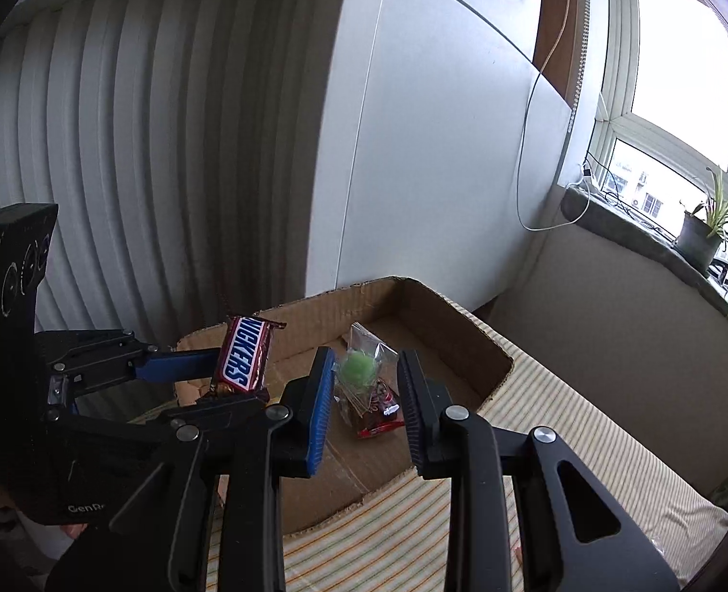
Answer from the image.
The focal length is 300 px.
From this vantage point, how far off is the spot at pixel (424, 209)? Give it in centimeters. 32.3 centimeters
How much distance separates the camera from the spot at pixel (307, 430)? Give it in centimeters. 7.4 centimeters
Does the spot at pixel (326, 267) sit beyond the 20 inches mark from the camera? No
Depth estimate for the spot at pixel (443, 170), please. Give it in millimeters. 306 millimeters
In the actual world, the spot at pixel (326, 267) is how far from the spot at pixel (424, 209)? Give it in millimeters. 138 millimeters
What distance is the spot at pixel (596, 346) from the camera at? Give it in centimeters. 57.2 centimeters
